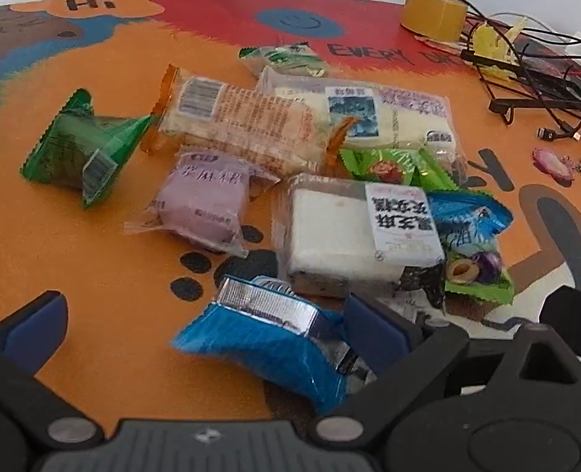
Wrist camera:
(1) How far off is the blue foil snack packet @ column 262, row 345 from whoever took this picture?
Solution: About 13.4 cm from the camera.
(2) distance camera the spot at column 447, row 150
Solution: About 25.8 cm.
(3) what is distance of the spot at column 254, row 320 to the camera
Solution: 13.7 cm or so.
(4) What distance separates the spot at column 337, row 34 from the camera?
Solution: Its depth is about 42.4 cm.
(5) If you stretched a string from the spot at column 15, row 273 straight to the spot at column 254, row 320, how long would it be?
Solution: Somewhere around 10.1 cm.
